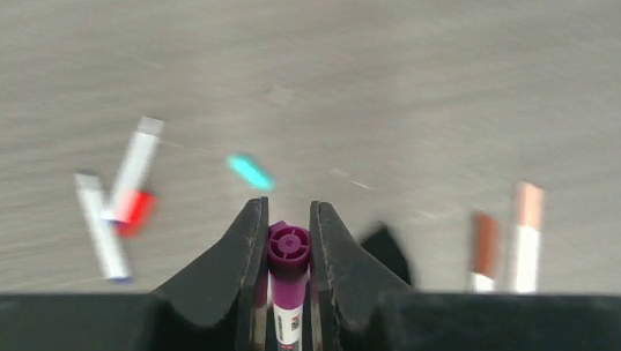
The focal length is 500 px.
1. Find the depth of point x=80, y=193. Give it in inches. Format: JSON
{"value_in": 14.1}
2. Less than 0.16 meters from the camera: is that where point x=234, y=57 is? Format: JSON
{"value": false}
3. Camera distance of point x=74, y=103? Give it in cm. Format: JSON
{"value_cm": 36.3}
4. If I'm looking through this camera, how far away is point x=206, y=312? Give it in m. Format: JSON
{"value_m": 0.070}
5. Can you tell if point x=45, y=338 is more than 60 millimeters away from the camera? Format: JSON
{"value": false}
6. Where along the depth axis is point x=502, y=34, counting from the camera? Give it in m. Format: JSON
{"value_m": 0.367}
